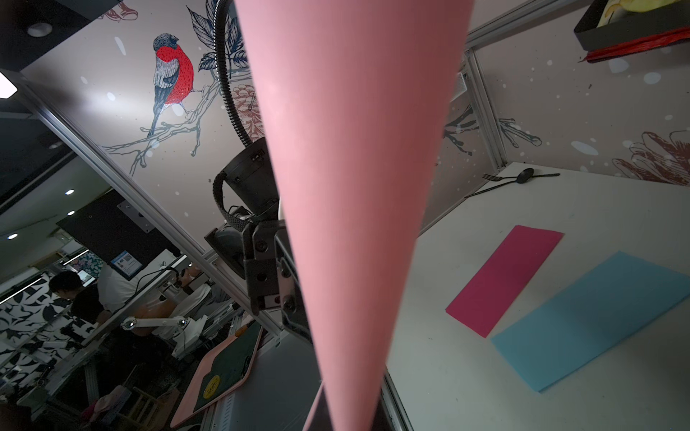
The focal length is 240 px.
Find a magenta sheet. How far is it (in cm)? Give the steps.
Pixel: (504, 280)
Endpoints: (464, 324), (540, 228)
Span in the image = √((540 - 464)² + (324 - 228)²) = 122 px
Real span ≈ 29.9 cm
Distance from the camera = focal length × real span / span in the image = 240 × 29.9 / 122 = 58.8 cm
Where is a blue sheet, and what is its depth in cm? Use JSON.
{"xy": [597, 321], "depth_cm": 41.0}
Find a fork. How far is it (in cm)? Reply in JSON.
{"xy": [488, 176], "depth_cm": 85.6}
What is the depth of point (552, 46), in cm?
58.5
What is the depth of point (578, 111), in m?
0.619
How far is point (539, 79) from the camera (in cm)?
65.6
